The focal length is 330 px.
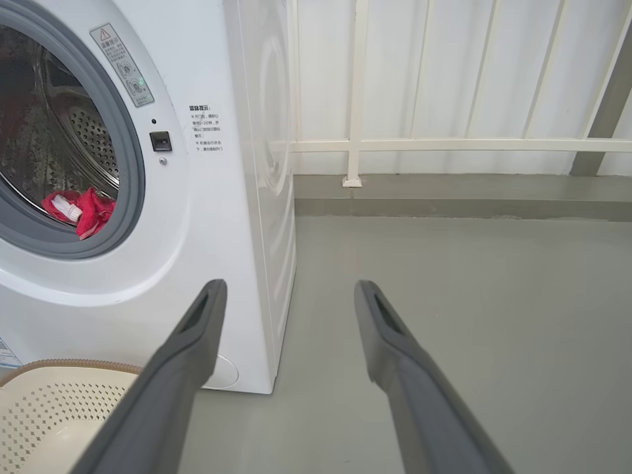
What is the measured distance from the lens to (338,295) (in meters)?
0.867

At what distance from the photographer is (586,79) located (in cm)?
121.9

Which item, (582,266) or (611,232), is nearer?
(582,266)

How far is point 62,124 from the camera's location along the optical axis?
0.726 metres

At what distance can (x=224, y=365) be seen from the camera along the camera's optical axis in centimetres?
53.2

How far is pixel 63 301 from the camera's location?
48.5cm

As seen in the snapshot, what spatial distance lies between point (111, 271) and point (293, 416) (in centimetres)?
40.2

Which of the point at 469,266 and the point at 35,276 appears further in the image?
the point at 469,266

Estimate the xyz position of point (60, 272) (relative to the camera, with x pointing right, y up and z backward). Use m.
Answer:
(-0.416, -0.057, -0.476)

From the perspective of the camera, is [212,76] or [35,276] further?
[35,276]

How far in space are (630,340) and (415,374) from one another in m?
0.953

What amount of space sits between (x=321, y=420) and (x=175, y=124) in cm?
52.5

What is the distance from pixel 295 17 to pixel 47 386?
3.951ft

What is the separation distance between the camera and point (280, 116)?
0.581m

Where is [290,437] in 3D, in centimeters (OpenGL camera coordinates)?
(-4.4, -34.7, -53.0)

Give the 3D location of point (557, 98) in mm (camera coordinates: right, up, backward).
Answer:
(841, 484, -1239)

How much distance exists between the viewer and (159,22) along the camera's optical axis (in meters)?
0.297

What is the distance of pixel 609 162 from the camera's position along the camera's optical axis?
1409 mm

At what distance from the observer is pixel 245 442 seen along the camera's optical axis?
0.518 m

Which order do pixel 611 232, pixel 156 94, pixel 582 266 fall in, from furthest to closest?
pixel 611 232 → pixel 582 266 → pixel 156 94

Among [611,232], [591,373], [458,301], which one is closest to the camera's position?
[591,373]

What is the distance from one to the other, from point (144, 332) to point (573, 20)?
5.007 feet

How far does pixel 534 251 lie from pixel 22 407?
1322 millimetres
